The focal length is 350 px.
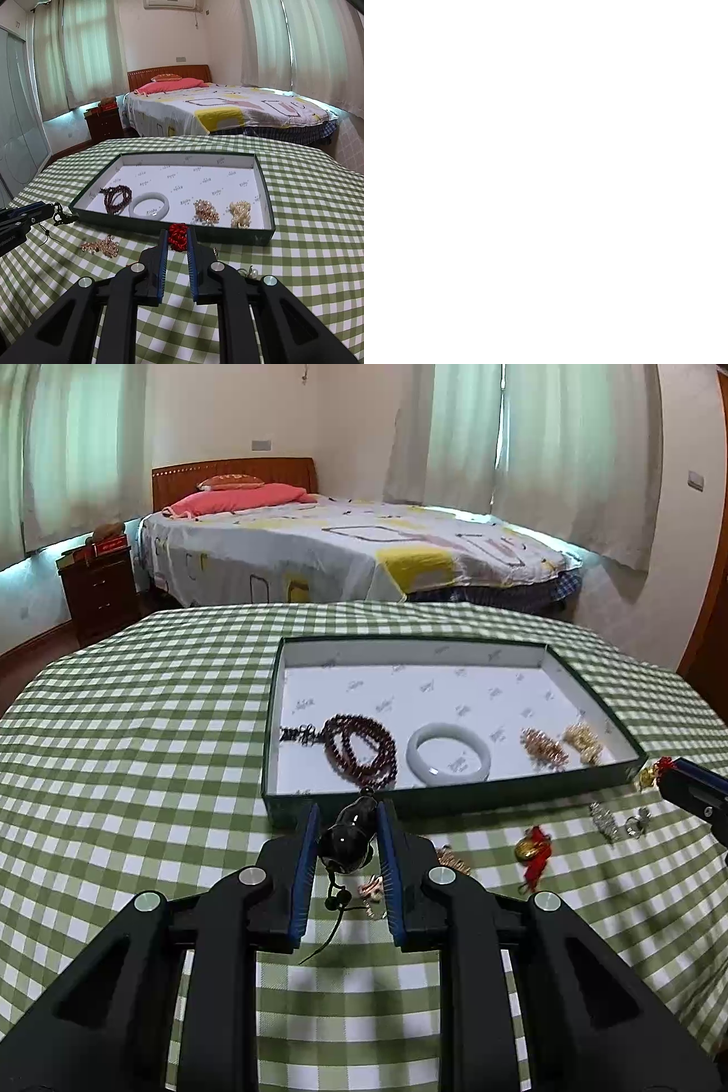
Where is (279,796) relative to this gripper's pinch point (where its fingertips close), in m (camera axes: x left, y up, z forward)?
(0.043, -0.006, 0.063)

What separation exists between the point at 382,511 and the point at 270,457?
4.911ft

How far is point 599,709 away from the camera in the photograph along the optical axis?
1.021 feet

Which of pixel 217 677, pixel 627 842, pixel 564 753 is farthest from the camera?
pixel 217 677

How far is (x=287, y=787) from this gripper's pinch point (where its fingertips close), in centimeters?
12.2

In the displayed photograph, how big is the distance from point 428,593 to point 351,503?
64.62 inches

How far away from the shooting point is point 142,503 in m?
1.513

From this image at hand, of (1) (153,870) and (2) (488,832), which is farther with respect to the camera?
(2) (488,832)

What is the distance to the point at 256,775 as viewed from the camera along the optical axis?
0.823ft

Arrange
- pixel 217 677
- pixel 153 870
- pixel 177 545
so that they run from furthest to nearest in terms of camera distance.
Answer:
pixel 177 545
pixel 217 677
pixel 153 870

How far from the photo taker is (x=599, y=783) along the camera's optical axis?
9.80 inches

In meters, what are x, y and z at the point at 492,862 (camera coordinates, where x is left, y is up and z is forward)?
(-0.086, -0.089, 0.206)

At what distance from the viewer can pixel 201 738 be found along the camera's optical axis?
0.907 feet

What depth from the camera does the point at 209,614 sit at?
541mm

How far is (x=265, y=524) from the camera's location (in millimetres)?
870

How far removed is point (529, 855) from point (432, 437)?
2.217 metres

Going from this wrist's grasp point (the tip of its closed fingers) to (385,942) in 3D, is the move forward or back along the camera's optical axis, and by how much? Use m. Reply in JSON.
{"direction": "forward", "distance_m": 0.033}

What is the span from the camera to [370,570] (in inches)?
22.90

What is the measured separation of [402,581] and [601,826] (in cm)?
54.1

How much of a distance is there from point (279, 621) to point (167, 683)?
187 mm

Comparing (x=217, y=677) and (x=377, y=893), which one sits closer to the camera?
(x=377, y=893)

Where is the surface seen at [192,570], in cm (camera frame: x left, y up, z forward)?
(67.1, 62.5, 114.2)

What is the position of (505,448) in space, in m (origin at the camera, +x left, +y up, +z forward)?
(-0.786, 1.501, 1.294)

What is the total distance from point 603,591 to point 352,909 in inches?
74.61

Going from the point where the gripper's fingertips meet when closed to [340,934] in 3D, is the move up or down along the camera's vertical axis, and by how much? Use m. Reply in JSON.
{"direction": "down", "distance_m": 0.080}

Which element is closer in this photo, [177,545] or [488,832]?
[488,832]

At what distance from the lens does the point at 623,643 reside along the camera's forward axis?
1391 mm
